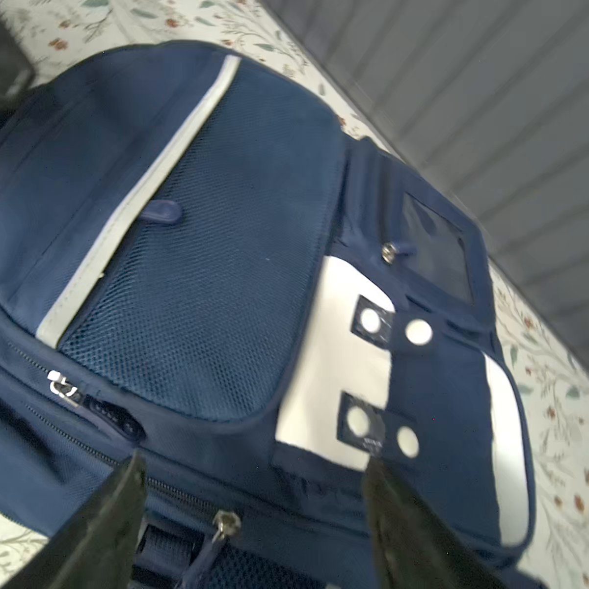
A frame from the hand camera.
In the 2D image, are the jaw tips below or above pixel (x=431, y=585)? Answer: Above.
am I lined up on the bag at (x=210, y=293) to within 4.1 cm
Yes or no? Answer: yes
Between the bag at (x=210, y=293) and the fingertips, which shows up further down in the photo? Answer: The fingertips.
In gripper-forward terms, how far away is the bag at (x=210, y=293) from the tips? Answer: About 8.9 cm.
